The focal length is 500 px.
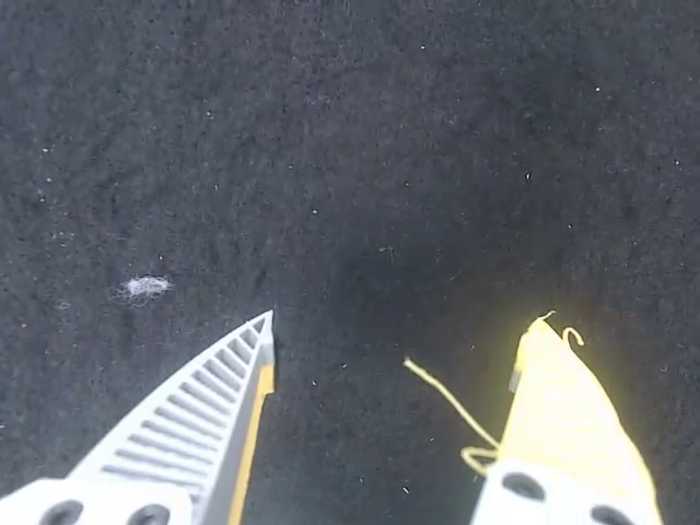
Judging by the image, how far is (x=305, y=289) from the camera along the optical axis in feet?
0.58

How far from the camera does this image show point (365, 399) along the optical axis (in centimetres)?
18.3

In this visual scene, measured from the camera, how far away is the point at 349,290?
18.1 centimetres

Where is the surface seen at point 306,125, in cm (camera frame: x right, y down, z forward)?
(-1.1, -4.7, 17.8)

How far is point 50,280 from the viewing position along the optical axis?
0.17 meters

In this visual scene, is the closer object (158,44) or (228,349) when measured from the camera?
(228,349)

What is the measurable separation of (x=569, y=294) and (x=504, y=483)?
0.434ft

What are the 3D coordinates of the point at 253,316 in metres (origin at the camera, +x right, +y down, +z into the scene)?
(-0.030, 0.021, 0.176)

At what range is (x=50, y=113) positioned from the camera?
0.552 ft

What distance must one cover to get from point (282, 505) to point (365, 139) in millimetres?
136

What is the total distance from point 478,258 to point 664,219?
3.11 inches

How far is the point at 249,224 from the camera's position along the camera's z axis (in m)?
0.17

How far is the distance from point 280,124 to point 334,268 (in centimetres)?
5.5

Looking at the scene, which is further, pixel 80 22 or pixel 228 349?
pixel 80 22

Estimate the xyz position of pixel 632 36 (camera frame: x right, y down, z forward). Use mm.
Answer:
(117, -87, 198)

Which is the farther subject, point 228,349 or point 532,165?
point 532,165

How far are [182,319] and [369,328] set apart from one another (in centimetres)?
6.6

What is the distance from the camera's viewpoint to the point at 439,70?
0.608 feet

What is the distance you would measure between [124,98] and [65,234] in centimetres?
5.0

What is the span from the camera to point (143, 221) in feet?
0.56

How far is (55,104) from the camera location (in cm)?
16.9
